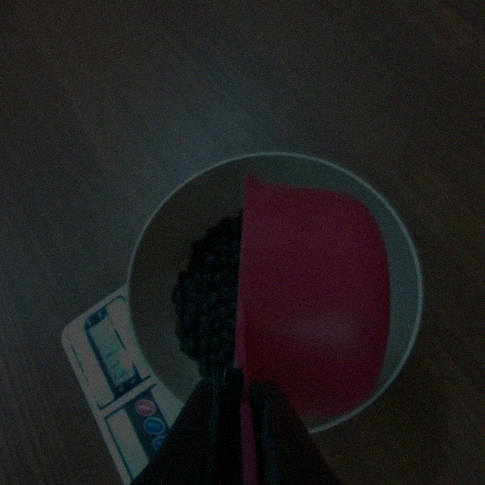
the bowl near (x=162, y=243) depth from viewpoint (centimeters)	28.5
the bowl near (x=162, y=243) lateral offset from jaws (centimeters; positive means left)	+5.2
